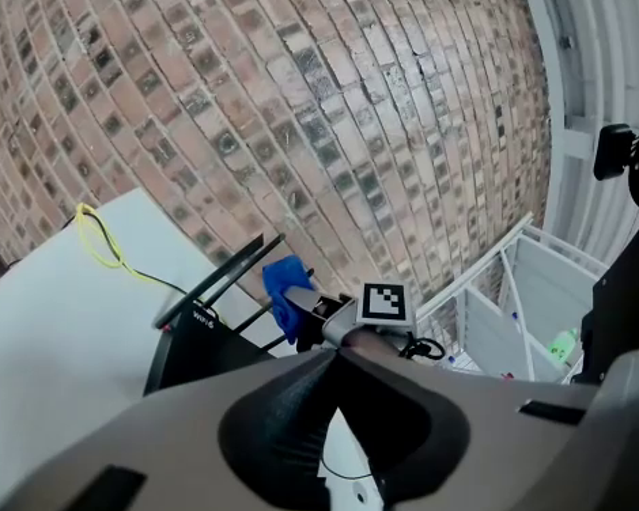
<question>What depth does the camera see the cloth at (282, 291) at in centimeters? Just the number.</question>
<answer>33.2</answer>
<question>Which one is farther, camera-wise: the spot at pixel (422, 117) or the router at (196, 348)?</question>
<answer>spot at pixel (422, 117)</answer>
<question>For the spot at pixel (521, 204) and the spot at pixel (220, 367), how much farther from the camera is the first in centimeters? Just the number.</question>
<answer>51.8</answer>
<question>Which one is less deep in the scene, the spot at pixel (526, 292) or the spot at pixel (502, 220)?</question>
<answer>spot at pixel (502, 220)</answer>
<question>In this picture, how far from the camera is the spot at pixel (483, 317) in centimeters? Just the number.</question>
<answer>81.6</answer>
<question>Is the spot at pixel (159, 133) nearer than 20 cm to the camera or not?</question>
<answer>No</answer>
